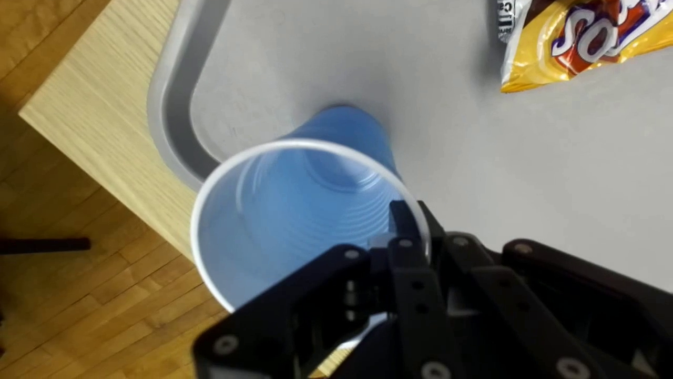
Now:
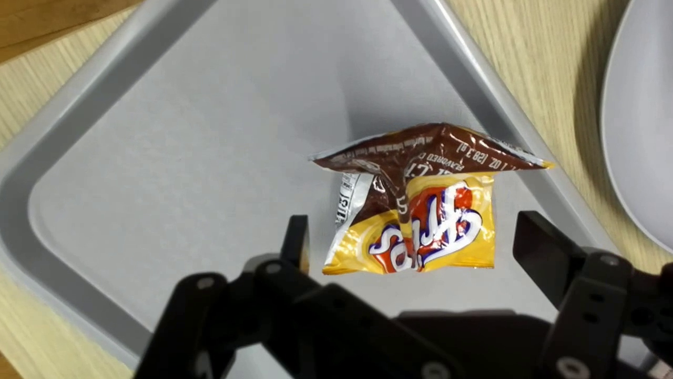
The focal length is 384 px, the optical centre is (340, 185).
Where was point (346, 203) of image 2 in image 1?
[509, 6]
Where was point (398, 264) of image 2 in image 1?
[593, 52]
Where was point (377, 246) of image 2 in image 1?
[560, 43]
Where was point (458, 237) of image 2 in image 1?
[659, 2]
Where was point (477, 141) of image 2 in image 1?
out of view
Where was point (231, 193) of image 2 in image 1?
[375, 46]
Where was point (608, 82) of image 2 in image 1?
out of view
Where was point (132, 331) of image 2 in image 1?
hidden
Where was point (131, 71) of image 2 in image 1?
out of view
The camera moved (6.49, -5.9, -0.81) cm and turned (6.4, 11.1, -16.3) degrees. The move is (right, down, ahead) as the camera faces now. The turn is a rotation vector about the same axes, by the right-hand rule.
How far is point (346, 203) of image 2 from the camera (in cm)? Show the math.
Match in image 1: (509, 6)
Lens distortion: small
Corrected for the turn = (509, 6) rotated by (-6.4, -11.1, 16.3) degrees = (455, 104)
Disparity in x = 455 - 346 = 109 px
Pixels from centre = 455 - 340 = 115 px
Depth = (focal length * move right - pixels from centre * move ahead) / disparity = (384 * 6.49 - 115 * (-0.81)) / 109 = (2492.16 - (-93.15)) / 109 = 2585.31 / 109 = 23.7 cm
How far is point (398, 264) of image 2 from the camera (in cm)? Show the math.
Match in image 1: (593, 52)
Lens distortion: small
Corrected for the turn = (593, 52) rotated by (-6.4, -11.1, 16.3) degrees = (511, 165)
Disparity in x = 511 - 398 = 113 px
Pixels from centre = 511 - 340 = 171 px
Depth = (focal length * move right - pixels from centre * move ahead) / disparity = (384 * 6.49 - 171 * (-0.81)) / 113 = (2492.16 - (-138.51)) / 113 = 2630.67 / 113 = 23.3 cm
